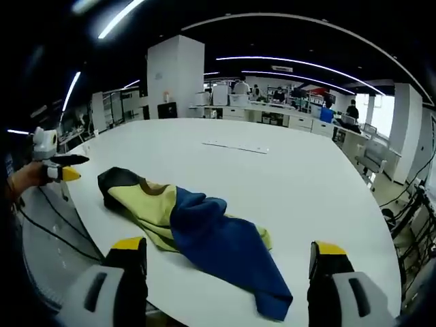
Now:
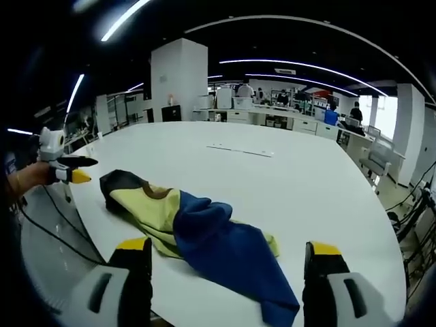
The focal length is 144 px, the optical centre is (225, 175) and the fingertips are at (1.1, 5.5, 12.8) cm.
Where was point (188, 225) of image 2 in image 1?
[184, 220]
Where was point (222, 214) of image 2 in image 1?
[217, 209]
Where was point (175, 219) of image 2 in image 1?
[172, 214]
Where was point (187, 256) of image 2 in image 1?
[183, 249]
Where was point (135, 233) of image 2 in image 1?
[133, 229]
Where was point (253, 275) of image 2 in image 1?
[247, 267]
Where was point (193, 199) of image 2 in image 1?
[188, 195]
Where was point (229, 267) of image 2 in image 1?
[225, 259]
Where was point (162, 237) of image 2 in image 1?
[159, 232]
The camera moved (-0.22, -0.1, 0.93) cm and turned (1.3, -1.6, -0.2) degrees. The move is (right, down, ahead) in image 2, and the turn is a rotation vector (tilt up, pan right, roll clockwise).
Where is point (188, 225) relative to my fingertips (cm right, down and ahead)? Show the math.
Match in image 1: (184, 220)
Lens distortion: small
Without the rotation = (184, 220) rotated by (-1.3, 1.6, 0.2) degrees = (188, 223)
Parallax in y = 223 - 225 = -2 px, too small to triangulate
Depth by eye: about 18.9 cm
Right of the camera: about -5.3 cm
Down from the camera: about 7.1 cm
From the fingertips = (right, down, depth) - fingertips = (-5.3, 7.1, 18.9) - (1.1, 5.5, 12.8) = (-6.4, 1.6, 6.1) cm
Between the fingers? no
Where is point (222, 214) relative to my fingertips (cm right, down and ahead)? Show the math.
Match in image 1: (217, 209)
Lens distortion: small
Without the rotation = (217, 209) rotated by (-1.3, 1.6, 0.2) degrees = (221, 212)
Parallax in y = 212 - 214 = -2 px, too small to triangulate
Depth by eye: about 22.5 cm
Right of the camera: about -0.5 cm
Down from the camera: about 6.4 cm
From the fingertips = (right, down, depth) - fingertips = (-0.5, 6.4, 22.5) - (1.1, 5.5, 12.8) = (-1.6, 0.9, 9.7) cm
Between the fingers? no
